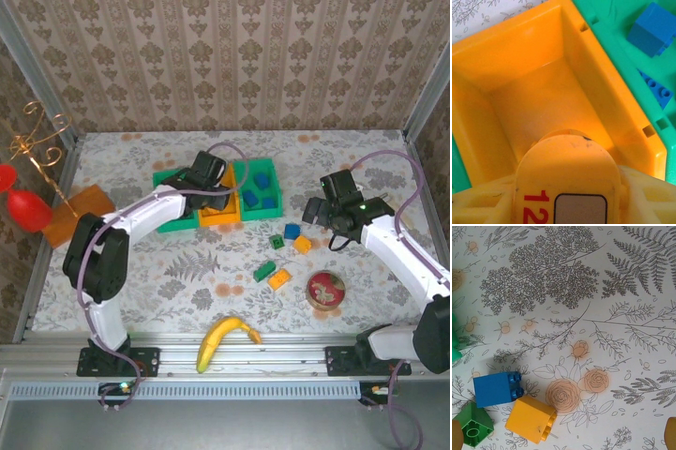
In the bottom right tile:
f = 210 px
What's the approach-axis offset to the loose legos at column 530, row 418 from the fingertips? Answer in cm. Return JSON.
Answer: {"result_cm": 8.5}
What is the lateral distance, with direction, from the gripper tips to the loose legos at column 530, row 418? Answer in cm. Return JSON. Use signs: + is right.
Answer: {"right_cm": -3.1}
